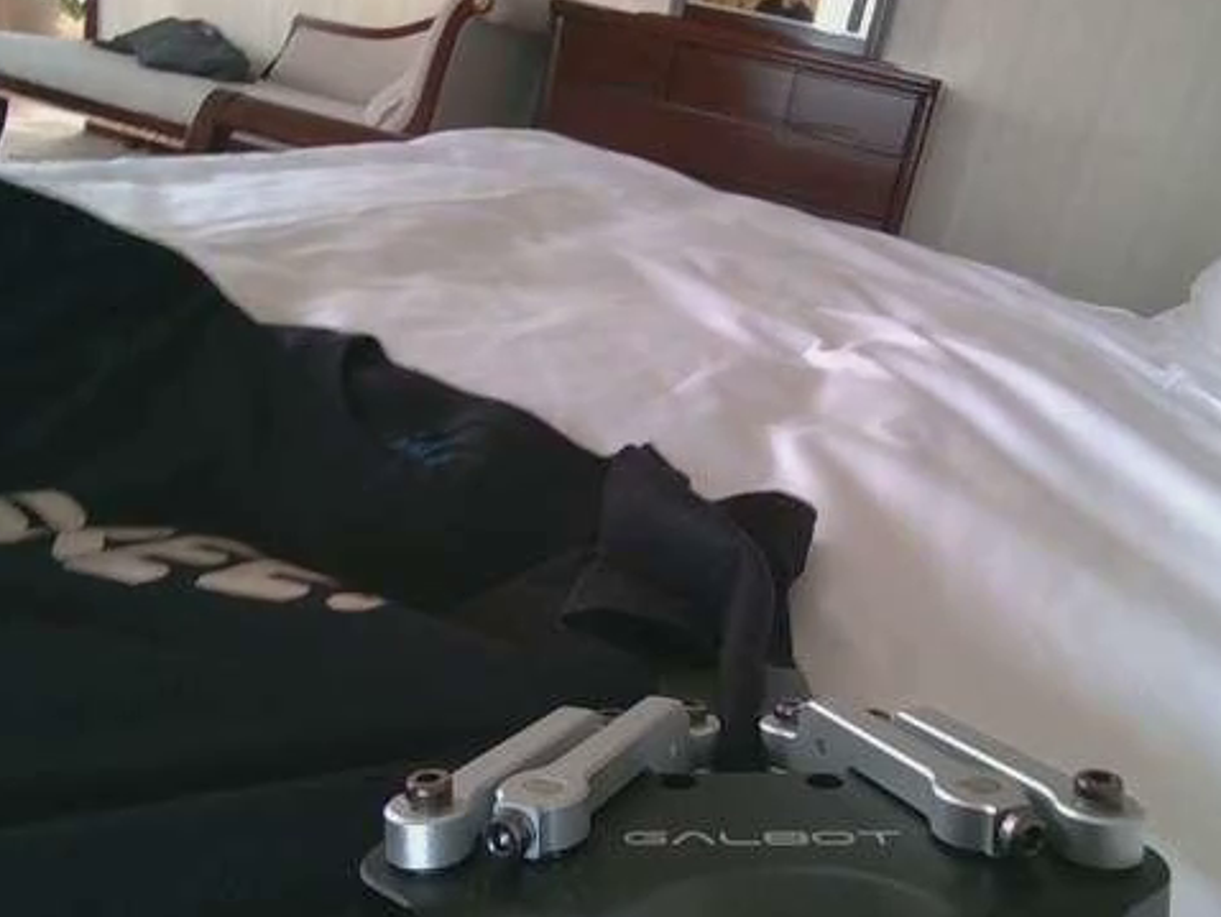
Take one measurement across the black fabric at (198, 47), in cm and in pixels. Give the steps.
Actual span ≈ 45.1 cm
Edge pixels: (118, 33), (246, 56)
Span in pixels = √((246 - 118)² + (56 - 33)²) = 130 px
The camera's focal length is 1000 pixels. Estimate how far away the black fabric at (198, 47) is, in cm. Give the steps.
Distance = focal length · actual span / span in pixels = 1000 · 45.1 / 130 = 346.9 cm
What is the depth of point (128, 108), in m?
3.137
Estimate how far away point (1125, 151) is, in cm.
305.1
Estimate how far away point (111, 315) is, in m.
0.438
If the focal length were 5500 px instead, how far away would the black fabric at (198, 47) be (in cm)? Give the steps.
Distance = focal length · actual span / span in pixels = 5500 · 45.1 / 130 = 1908.1 cm
